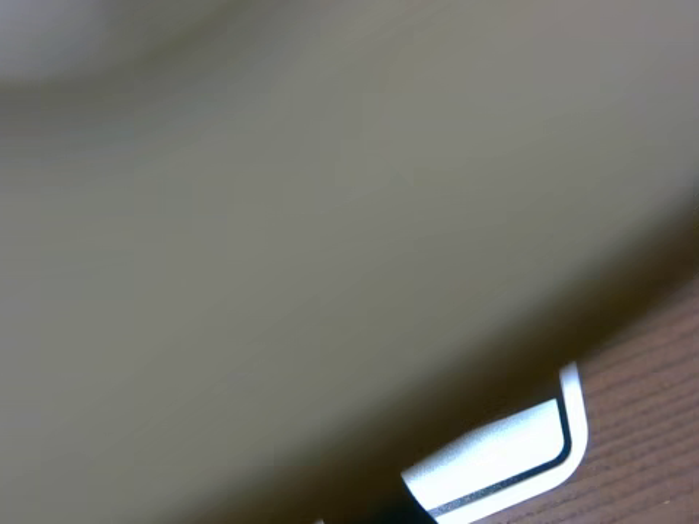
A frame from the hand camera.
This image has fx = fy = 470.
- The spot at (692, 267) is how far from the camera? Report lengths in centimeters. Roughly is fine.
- It's 13 centimeters away.
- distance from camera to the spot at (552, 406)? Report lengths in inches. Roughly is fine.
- 4 inches from the camera.
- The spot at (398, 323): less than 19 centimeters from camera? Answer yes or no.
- Yes
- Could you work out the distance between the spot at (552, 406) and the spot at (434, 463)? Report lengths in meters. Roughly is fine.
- roughly 0.03 meters
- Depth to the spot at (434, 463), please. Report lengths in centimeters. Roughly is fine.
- Maybe 10 centimeters.
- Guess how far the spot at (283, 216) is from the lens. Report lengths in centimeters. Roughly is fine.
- I'd estimate 10 centimeters.
